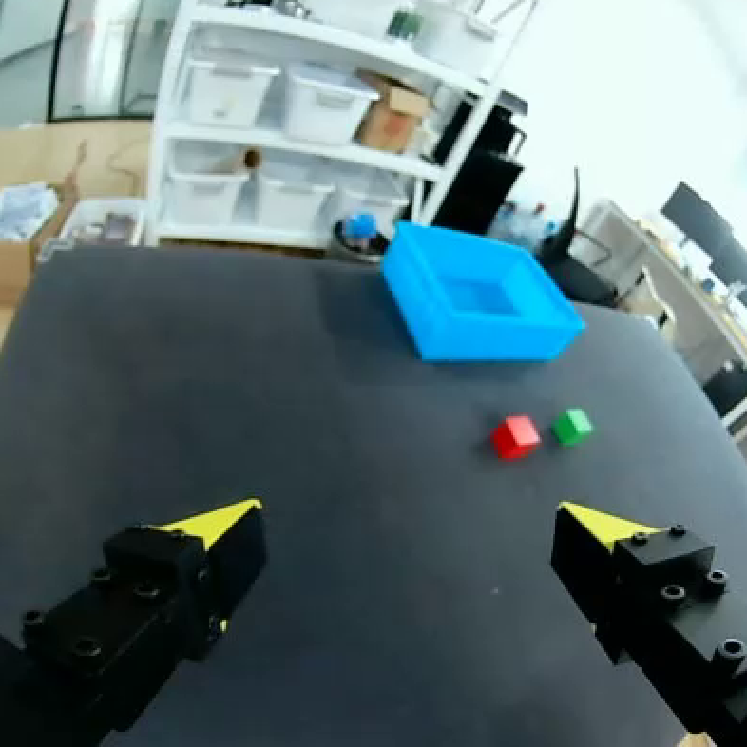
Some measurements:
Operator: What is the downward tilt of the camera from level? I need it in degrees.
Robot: 45°
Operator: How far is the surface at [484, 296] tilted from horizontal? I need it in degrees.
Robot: 2°
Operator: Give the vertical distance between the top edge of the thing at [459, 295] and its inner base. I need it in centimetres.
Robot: 7 cm
